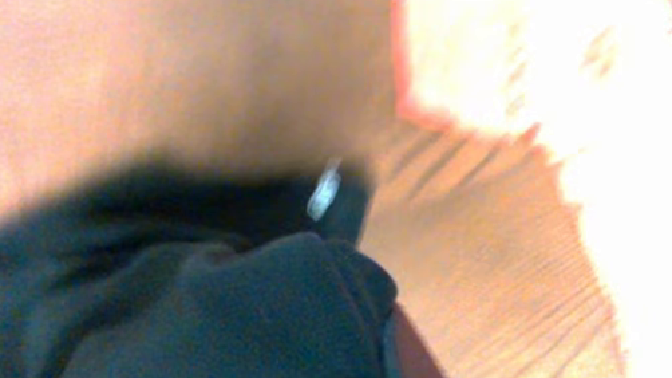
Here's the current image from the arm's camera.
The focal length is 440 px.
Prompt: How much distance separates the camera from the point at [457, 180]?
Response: 13.9 in

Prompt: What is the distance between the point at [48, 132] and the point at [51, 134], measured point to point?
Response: 0.1 in

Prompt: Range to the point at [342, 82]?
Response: 13.9 in

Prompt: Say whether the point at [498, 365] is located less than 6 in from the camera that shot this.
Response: no

